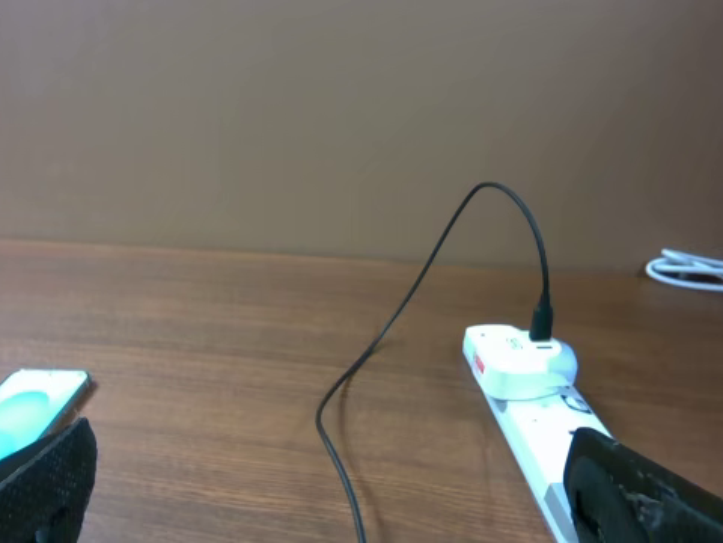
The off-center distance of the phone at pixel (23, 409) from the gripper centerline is 9.2 inches to the left.
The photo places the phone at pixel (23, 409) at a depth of 14.4 inches.
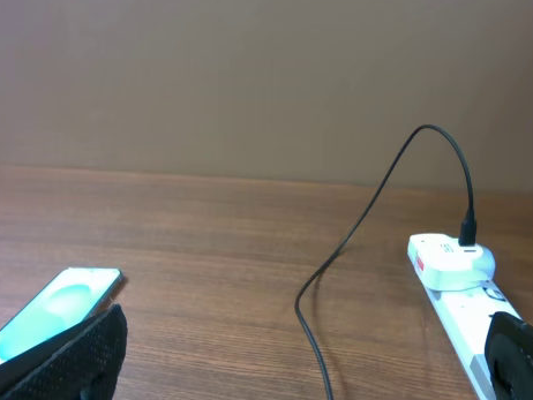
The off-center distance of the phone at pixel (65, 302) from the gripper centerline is 9.3 inches to the left.
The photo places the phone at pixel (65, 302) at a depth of 14.2 inches.
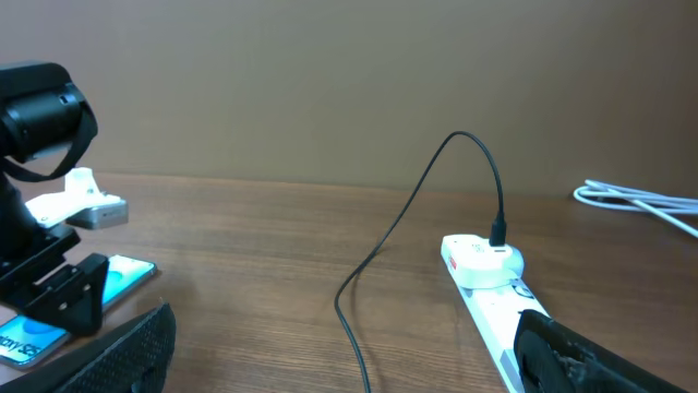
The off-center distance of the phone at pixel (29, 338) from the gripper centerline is 11.0 inches to the left.
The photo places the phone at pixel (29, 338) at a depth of 12.1 inches.
